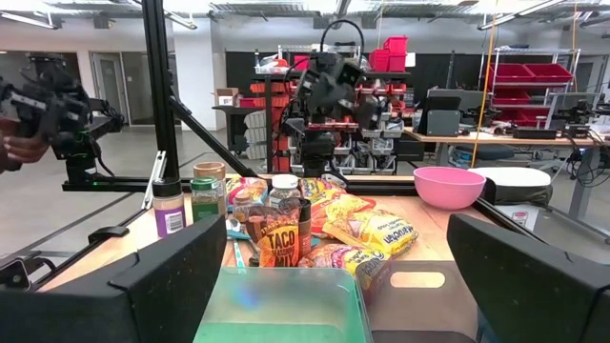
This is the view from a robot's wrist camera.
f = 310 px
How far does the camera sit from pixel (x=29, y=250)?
Close to 211.0cm.
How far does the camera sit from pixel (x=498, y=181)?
Close to 176.6cm.
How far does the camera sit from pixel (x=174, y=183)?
Close to 49.3cm.
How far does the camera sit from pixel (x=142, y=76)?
Close to 517.0cm.
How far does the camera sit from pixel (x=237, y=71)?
Close to 496.9cm.
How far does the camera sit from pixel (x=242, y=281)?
Close to 33.4cm.
